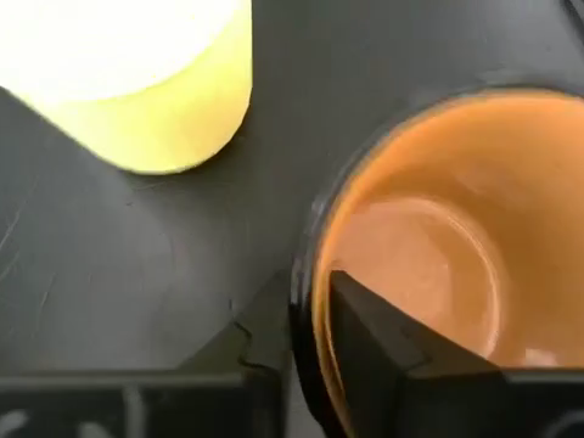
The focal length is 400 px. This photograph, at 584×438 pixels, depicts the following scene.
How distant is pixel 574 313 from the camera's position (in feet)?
0.45

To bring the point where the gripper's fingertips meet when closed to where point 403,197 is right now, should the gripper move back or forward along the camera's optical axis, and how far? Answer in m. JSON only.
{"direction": "forward", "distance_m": 0.049}

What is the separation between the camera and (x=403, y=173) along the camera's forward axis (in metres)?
0.14

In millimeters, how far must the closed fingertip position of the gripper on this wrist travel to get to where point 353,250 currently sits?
51

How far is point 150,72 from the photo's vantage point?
9.8 centimetres

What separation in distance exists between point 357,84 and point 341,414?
0.528ft

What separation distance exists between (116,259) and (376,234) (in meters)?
0.12

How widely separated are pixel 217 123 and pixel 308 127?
58 mm

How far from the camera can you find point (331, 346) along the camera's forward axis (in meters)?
0.09

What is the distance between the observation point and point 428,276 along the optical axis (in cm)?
16.1

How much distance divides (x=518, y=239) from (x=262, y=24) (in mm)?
155

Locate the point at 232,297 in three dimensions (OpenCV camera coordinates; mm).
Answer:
(-27, 36, 177)

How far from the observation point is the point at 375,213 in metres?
0.16

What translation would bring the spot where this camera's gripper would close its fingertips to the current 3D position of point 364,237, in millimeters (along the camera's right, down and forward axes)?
(23, -13, 49)

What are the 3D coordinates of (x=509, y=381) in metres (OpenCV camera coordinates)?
(0.020, 0.015, 0.037)

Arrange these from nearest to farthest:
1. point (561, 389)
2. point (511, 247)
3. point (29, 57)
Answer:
1. point (561, 389)
2. point (29, 57)
3. point (511, 247)

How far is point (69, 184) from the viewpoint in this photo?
0.18m

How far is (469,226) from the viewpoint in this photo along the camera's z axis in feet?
0.53

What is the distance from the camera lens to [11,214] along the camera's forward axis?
0.17 m

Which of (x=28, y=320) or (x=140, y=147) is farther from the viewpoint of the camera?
(x=28, y=320)

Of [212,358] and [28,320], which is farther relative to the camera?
[28,320]

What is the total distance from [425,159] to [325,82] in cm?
8.8

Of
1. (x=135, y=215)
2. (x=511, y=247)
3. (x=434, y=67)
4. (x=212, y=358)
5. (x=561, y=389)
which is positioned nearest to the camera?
(x=561, y=389)

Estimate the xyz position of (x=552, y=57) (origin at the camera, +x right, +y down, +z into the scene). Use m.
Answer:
(0.136, -0.084, 0.210)

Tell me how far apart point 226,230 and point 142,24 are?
0.326ft

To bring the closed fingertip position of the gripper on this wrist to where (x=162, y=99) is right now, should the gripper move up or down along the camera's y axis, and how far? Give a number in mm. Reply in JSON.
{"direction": "up", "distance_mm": 53}
